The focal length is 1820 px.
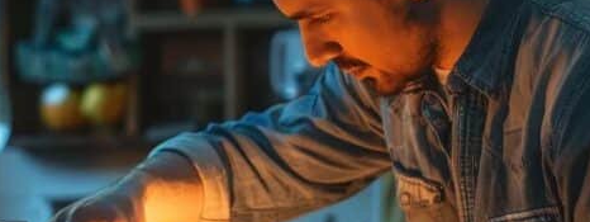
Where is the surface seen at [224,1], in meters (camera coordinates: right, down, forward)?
(-0.21, -0.33, 5.50)

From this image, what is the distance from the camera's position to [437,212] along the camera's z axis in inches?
99.1

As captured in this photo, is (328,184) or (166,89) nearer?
(328,184)

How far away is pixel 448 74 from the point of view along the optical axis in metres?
2.36

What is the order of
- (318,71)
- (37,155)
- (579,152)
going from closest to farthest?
(579,152), (318,71), (37,155)

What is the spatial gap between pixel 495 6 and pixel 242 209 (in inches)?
23.2

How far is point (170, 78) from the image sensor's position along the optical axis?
569 centimetres

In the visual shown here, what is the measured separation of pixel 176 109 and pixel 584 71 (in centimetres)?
358

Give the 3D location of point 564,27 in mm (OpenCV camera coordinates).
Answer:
(328, -102, 2244)

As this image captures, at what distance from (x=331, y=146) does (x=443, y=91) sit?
1.15 feet

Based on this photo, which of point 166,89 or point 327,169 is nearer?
point 327,169

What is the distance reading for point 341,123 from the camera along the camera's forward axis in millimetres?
2709

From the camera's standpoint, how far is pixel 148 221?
8.34 feet

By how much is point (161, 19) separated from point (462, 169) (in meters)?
3.20

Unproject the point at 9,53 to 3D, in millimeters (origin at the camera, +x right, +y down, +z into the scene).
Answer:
(-892, -178, 5665)

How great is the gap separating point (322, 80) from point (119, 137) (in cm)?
287

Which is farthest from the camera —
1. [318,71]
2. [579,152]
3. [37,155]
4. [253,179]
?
[37,155]

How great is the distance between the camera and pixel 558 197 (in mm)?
2227

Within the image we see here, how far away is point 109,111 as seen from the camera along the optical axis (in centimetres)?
553

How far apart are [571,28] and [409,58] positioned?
0.71ft

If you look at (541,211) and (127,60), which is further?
(127,60)

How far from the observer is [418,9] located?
228 centimetres

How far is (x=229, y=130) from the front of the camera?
272 cm
